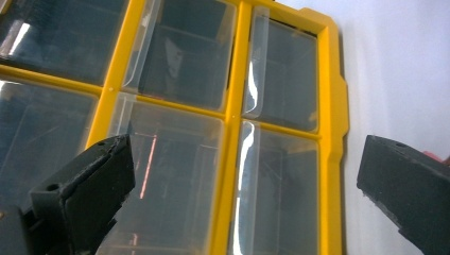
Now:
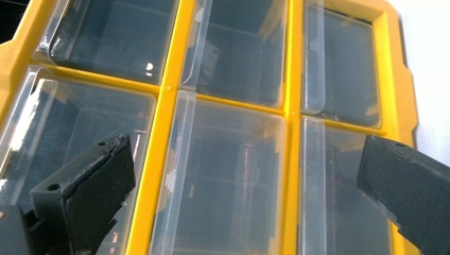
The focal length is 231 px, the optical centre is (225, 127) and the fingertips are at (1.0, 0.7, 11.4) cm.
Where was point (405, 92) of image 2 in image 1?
[340, 101]
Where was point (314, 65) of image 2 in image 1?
[257, 72]
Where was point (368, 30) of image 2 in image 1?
[314, 42]
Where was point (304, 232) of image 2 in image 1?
[235, 229]
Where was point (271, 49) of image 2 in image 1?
[223, 55]
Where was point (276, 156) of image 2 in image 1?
[214, 157]
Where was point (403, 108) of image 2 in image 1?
[337, 116]
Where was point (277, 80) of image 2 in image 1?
[222, 85]
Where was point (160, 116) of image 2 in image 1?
[100, 116]
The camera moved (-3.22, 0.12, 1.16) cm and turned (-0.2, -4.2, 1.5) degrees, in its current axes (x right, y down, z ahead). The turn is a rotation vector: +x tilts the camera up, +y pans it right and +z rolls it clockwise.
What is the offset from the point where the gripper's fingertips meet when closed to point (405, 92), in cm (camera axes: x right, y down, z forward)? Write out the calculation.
In image 1: (340, 101)
Lens distortion: small
With the camera's turn undone = (340, 101) rotated by (0.2, 4.2, -1.5) degrees = (361, 96)
Disparity in x = 361 - 405 = -44 px
Pixels from centre = 361 - 225 = 136 px
Depth = (focal length * move right - pixels from centre * move ahead) / disparity = (231 * (-3.22) - 136 * 1.16) / (-44) = (-743.82 - 157.76) / (-44) = -901.58 / (-44) = 20.5 cm
Right of the camera ~ 16.2 cm
Down from the camera ~ -3.1 cm
Offset = (right, down, depth) - fingertips = (16.2, -3.1, 20.5) - (1.0, 0.7, 11.4) = (15.2, -3.8, 9.1) cm
Would closing now pinch that exact spot? no
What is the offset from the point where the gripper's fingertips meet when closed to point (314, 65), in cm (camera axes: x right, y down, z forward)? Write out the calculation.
In image 1: (257, 72)
Lens distortion: small
With the camera's turn undone = (257, 72) rotated by (0.2, 4.2, -1.5) degrees = (273, 69)
Disparity in x = 273 - 314 = -41 px
Pixels from centre = 273 - 225 = 48 px
Depth = (focal length * move right - pixels from centre * move ahead) / disparity = (231 * (-3.22) - 48 * 1.16) / (-41) = (-743.82 - 55.68) / (-41) = -799.5 / (-41) = 19.5 cm
Right of the camera = (x - centre x) * depth / focal length = (314 - 225) * 19.5 / 231 = 7.5 cm
Down from the camera = (y - centre y) * depth / focal length = (65 - 127) * 19.5 / 231 = -5.2 cm
Offset = (right, down, depth) - fingertips = (7.5, -5.2, 19.5) - (1.0, 0.7, 11.4) = (6.5, -5.9, 8.1) cm
Would closing now pinch that exact spot? no
